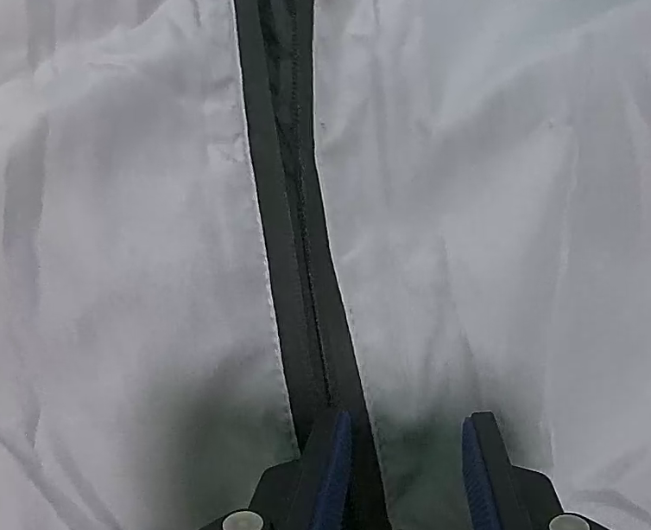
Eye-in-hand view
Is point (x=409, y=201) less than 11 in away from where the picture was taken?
yes
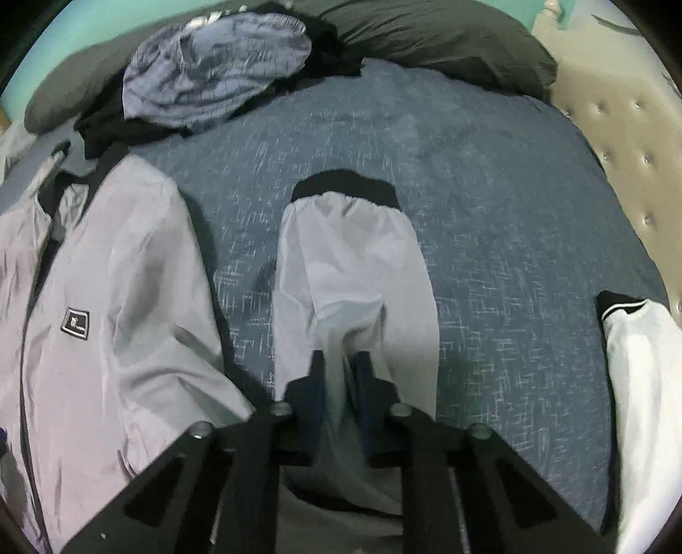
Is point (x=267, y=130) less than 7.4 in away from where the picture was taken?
no
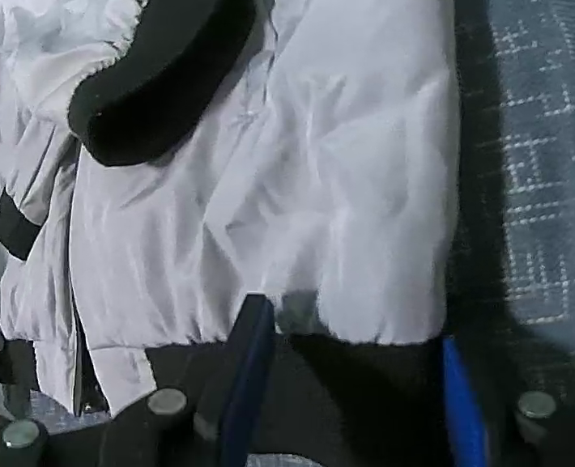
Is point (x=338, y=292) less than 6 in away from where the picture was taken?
yes
